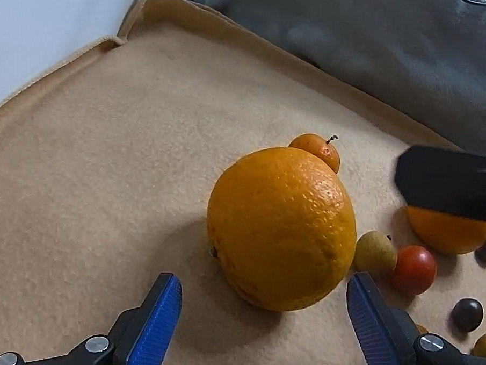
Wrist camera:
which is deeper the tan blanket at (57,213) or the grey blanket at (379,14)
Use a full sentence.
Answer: Out of the tan blanket at (57,213) and the grey blanket at (379,14), the one further from the camera is the grey blanket.
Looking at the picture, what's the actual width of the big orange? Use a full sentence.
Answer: To fit around the big orange, the fingers should spread 2.3 inches.
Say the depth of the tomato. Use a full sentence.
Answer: The estimated depth of the tomato from the camera is 7.1 inches.
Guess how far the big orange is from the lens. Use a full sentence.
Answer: The z-distance from the camera to the big orange is 4.6 inches.
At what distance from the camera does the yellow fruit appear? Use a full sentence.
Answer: The camera is separated from the yellow fruit by 7.2 inches.
